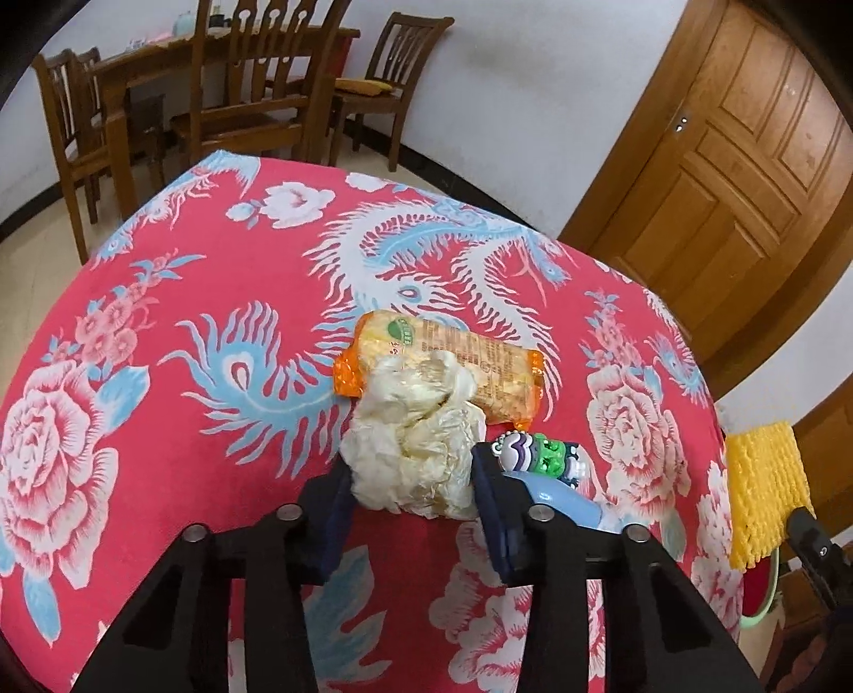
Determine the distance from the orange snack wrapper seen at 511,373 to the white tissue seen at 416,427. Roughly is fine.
7 centimetres

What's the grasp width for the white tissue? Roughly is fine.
5 centimetres

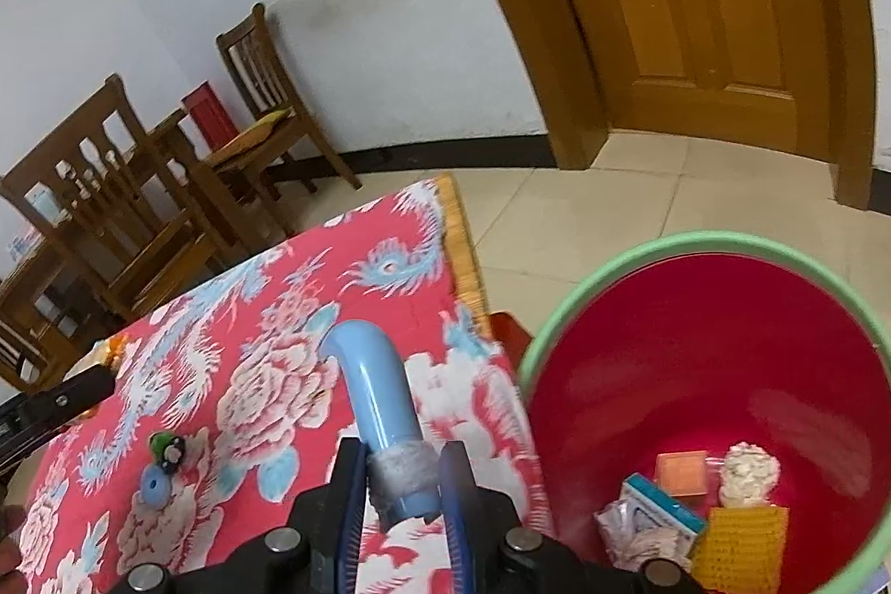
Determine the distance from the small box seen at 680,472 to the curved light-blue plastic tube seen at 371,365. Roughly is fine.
36 centimetres

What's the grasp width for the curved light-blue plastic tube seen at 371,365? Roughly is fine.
2 centimetres

